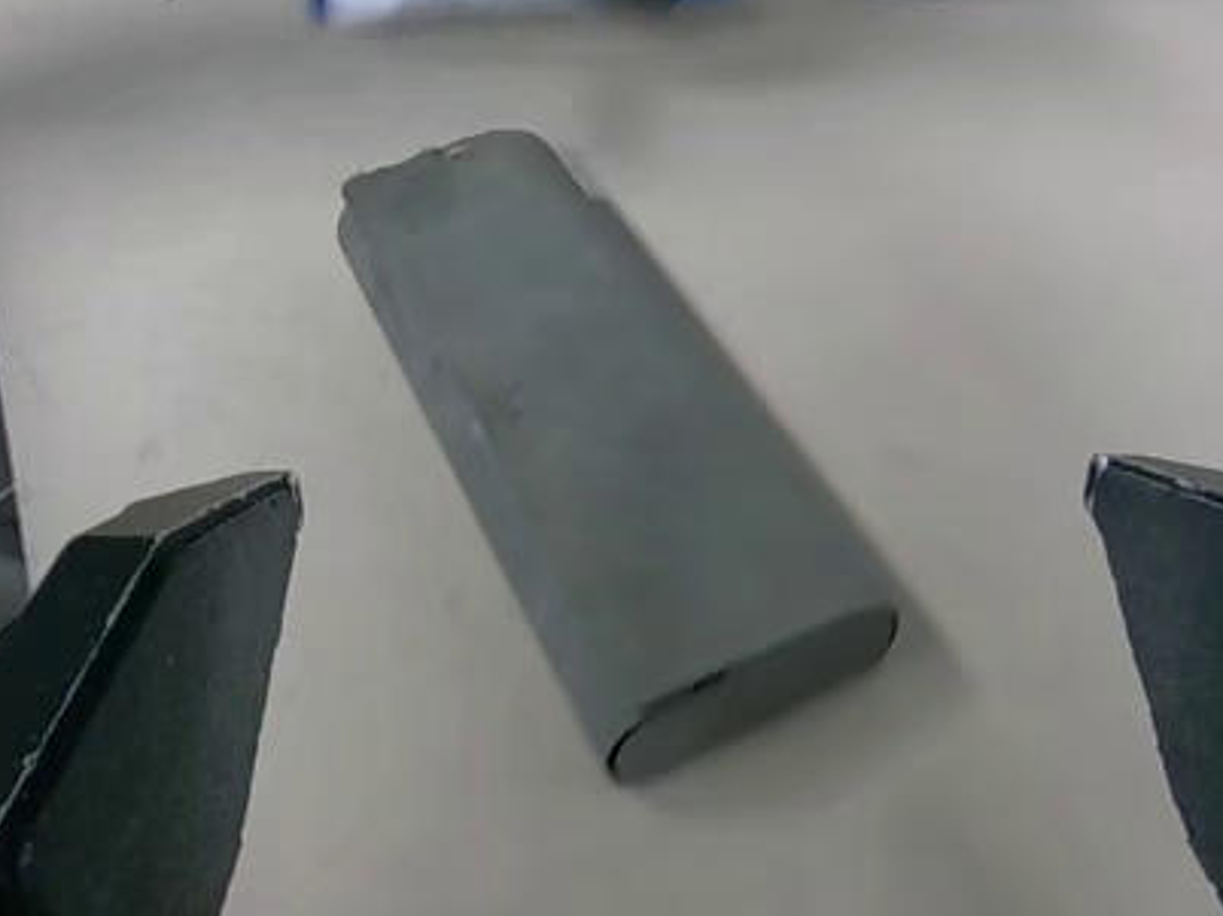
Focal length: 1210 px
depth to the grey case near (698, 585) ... 204 millimetres
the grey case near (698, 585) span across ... 59 millimetres
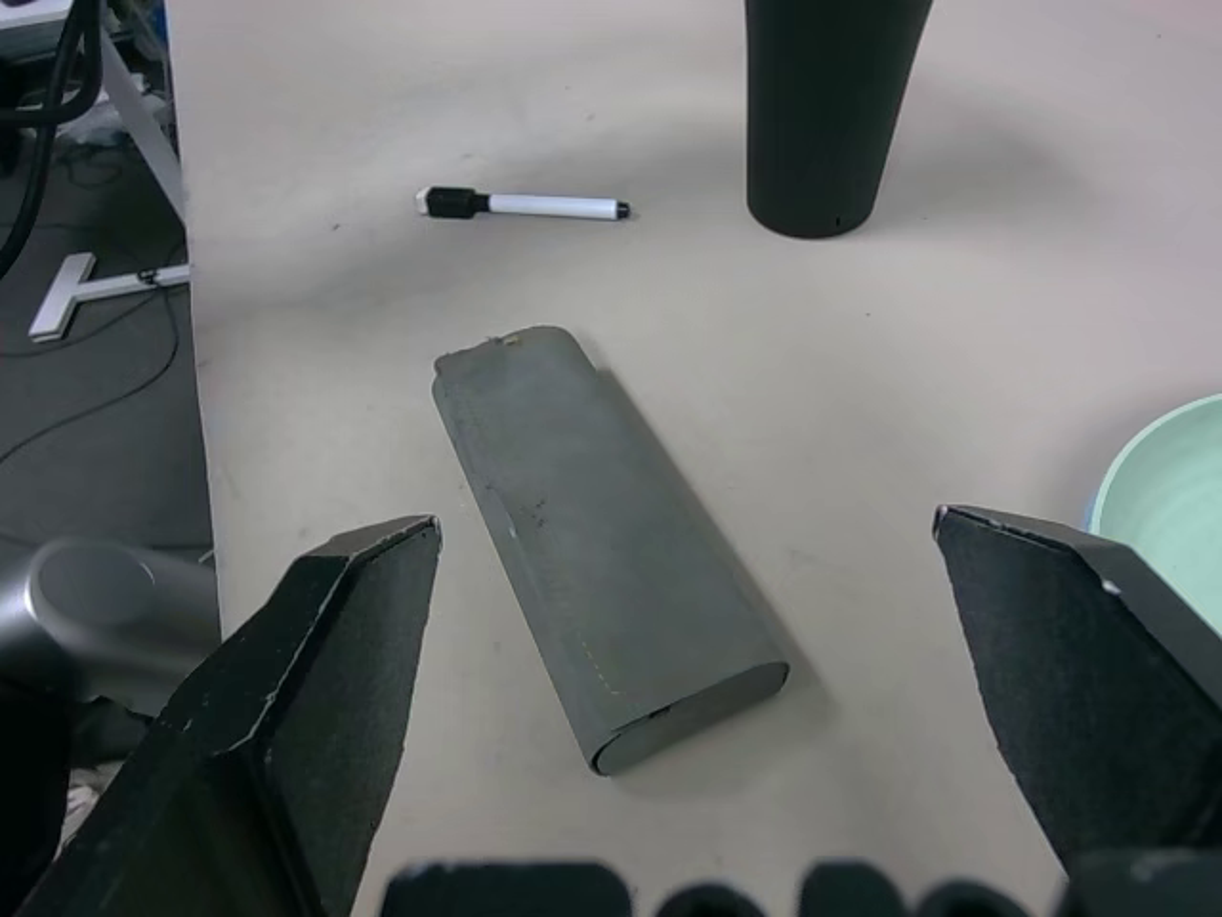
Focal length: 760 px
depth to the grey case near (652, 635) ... 197 millimetres
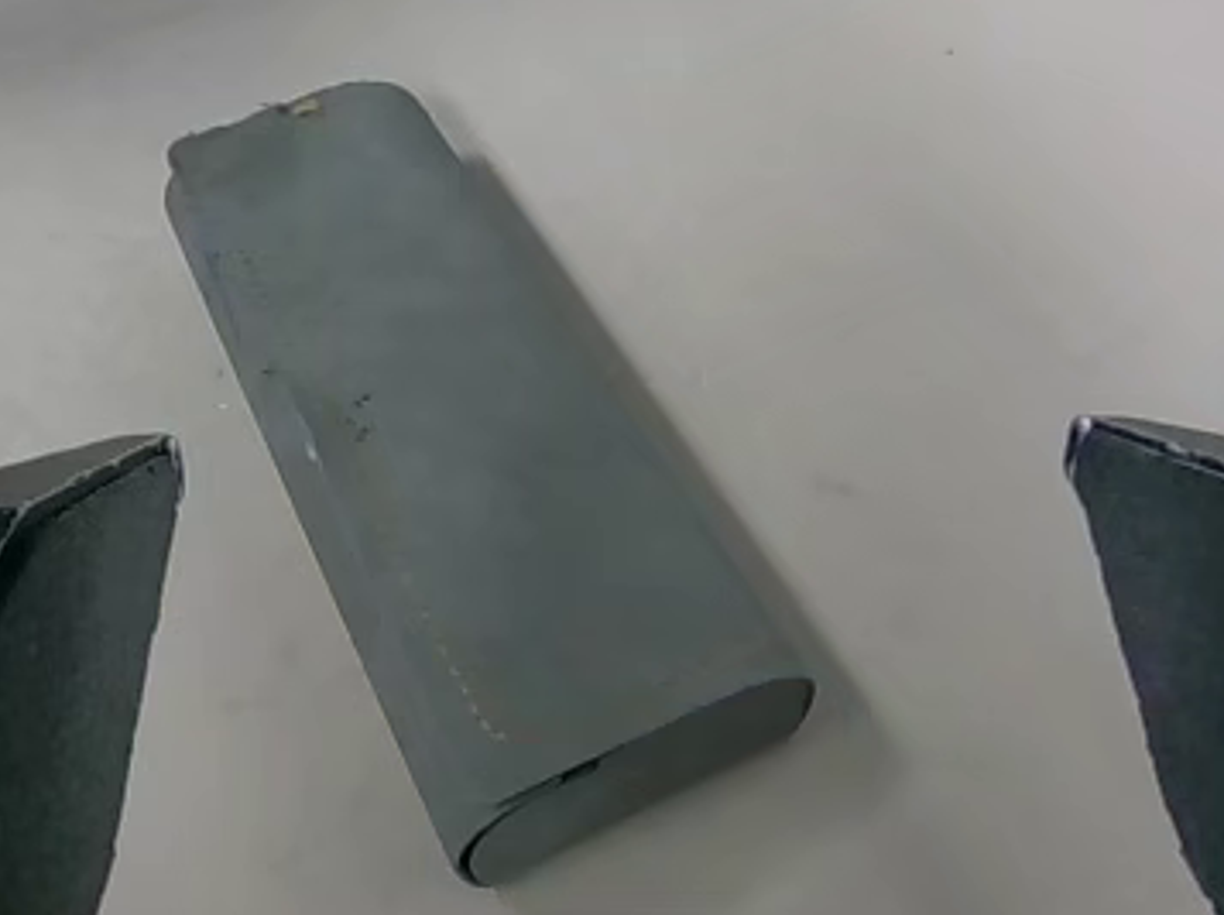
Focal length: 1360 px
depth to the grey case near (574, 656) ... 193 millimetres
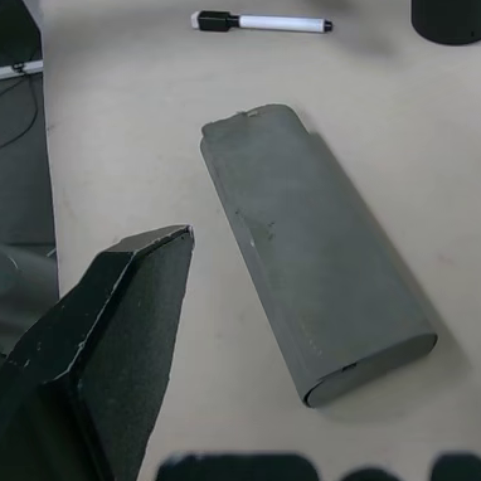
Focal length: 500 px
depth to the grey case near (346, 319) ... 193 millimetres
